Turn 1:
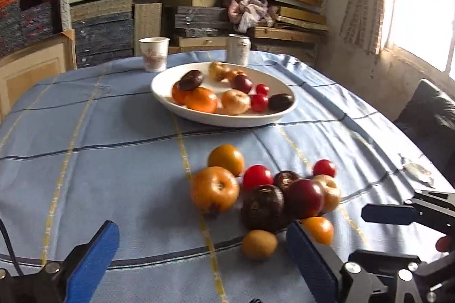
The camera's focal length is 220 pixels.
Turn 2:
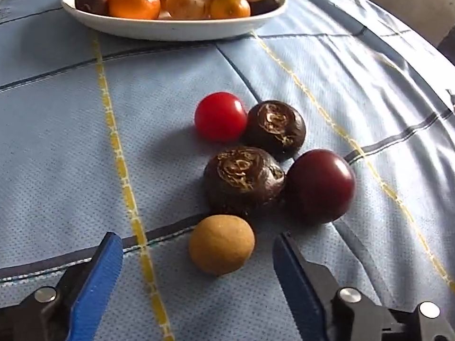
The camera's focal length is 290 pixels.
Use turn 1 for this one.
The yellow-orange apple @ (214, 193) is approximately 4.4 cm in width.
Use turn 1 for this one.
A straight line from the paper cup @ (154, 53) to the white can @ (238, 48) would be 22.3 cm long.
